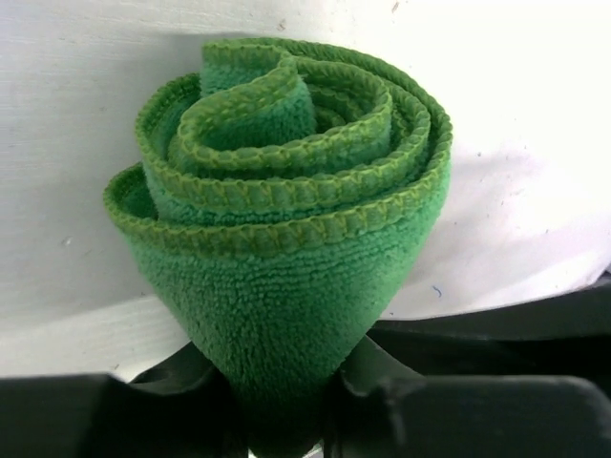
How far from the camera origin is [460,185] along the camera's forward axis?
8.43 inches

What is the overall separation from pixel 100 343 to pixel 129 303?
2.1 cm

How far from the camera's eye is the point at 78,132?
0.329 ft

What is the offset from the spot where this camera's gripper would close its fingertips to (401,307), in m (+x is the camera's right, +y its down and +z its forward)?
(0.072, 0.030, 0.118)

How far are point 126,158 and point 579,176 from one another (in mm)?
332

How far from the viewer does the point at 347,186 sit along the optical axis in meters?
0.065

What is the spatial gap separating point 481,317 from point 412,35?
0.393 feet

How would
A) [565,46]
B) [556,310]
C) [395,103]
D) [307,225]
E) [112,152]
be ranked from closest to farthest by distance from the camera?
[307,225] < [395,103] < [112,152] < [556,310] < [565,46]

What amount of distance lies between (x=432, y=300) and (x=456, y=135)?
0.145 meters

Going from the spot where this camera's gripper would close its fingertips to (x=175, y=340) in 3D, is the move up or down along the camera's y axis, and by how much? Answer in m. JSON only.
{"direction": "down", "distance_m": 0.024}

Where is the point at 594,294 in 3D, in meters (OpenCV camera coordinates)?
(0.111, 0.025, 0.145)

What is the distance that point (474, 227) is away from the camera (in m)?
0.253

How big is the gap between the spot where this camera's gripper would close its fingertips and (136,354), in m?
0.073

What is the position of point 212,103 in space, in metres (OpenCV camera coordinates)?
(-0.019, -0.025, 0.072)

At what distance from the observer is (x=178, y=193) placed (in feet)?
0.209

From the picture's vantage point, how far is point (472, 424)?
31mm

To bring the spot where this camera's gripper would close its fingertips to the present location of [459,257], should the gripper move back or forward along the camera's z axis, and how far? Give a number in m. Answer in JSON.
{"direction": "forward", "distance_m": 0.120}

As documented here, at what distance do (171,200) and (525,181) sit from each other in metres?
0.257

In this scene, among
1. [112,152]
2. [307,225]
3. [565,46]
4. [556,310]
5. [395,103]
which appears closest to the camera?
[307,225]

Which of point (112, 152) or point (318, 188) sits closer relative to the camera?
point (318, 188)

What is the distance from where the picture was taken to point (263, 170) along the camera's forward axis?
6.6 cm

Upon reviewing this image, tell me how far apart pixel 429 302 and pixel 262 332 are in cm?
24.2

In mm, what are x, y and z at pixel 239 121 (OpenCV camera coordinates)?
(-15, -22, 75)

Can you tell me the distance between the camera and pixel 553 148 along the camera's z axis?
0.248 meters

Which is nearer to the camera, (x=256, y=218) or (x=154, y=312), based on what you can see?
(x=256, y=218)

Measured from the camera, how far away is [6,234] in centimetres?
10.5

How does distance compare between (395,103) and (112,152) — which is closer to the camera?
(395,103)
